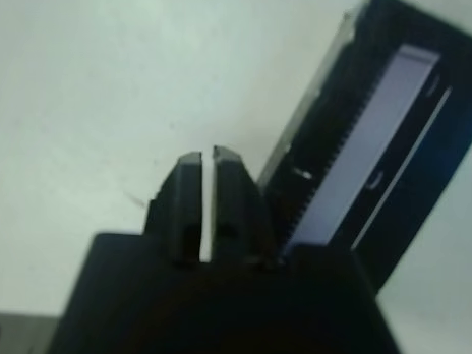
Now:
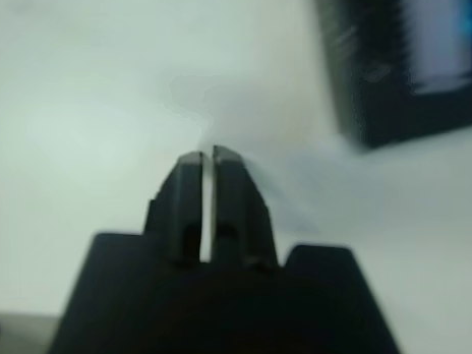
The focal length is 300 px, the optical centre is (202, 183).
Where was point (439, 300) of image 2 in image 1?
out of view
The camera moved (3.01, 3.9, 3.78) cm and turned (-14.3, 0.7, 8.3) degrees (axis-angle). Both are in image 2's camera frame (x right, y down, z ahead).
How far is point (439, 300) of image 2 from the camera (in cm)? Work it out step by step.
Match in image 1: out of view, so can't triangulate
Depth by eye: about 13.7 cm
